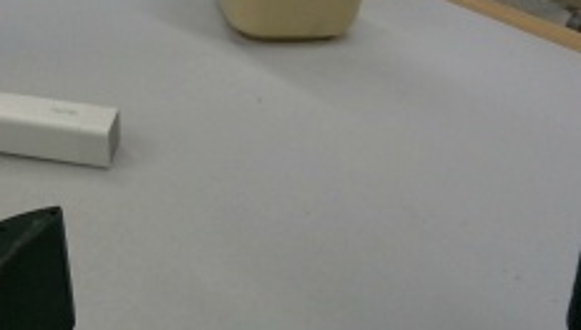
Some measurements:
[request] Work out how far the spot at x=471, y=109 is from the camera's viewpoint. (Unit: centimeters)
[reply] 30 centimeters
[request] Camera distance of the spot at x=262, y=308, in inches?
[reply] 7 inches
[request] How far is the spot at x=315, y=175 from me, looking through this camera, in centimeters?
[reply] 24 centimeters
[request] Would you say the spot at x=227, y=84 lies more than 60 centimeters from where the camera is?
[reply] no
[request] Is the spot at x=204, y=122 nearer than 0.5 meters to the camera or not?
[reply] yes
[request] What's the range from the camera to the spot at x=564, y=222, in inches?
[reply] 9 inches
